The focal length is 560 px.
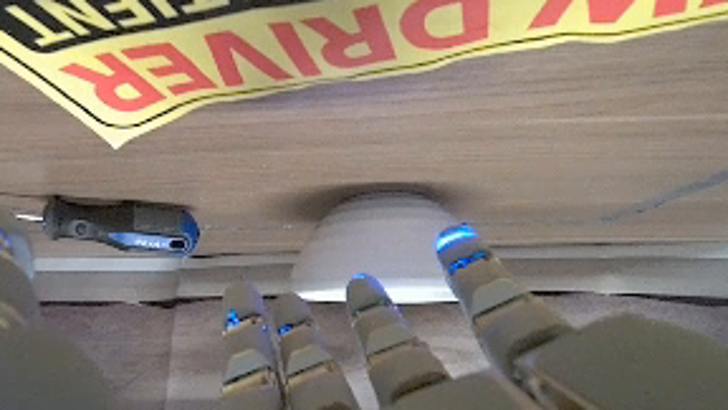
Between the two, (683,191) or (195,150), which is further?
(683,191)

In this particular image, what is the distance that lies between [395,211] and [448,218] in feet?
0.13

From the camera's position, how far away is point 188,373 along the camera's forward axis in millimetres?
607

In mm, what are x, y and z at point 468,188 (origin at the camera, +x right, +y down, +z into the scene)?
(63, -8, 396)

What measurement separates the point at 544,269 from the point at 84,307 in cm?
53.8

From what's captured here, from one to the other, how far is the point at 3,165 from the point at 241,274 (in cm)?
37.8

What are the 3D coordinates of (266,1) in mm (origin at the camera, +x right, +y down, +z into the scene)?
(-29, -52, 163)

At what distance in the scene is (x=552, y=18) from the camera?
192 millimetres

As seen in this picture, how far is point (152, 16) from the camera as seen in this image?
0.16m

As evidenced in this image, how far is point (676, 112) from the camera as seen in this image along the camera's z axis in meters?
0.28

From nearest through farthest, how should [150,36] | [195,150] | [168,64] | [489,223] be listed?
1. [150,36]
2. [168,64]
3. [195,150]
4. [489,223]

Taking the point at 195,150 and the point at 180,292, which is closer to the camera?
the point at 195,150

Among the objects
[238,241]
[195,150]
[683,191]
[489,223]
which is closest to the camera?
[195,150]

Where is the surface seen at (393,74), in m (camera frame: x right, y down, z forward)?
(0.008, -0.042, 0.216)

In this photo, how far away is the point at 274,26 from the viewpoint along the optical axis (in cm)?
17.4

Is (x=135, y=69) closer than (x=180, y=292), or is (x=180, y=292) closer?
(x=135, y=69)

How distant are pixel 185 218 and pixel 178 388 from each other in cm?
28.1

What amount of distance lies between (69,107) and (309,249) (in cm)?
20.5

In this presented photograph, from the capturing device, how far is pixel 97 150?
0.902 feet

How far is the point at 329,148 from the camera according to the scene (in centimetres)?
29.6

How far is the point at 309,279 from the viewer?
367mm

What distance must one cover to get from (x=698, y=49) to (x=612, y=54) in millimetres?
26

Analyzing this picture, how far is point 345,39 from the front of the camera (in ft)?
0.61
